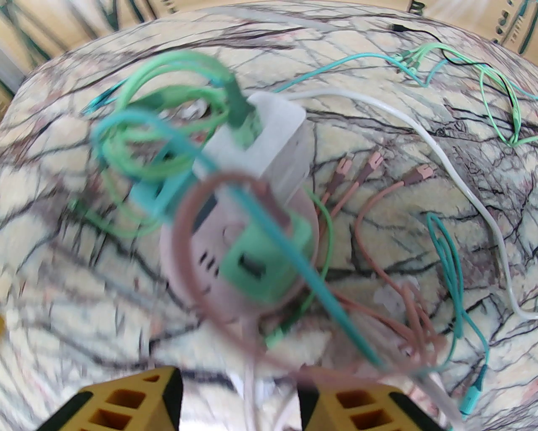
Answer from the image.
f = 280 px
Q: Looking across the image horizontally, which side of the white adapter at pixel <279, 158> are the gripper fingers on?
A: left
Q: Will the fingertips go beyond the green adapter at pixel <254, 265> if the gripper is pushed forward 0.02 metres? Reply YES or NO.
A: NO
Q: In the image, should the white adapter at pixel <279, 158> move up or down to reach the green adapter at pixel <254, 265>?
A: down
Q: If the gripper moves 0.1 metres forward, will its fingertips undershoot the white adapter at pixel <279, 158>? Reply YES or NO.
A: NO
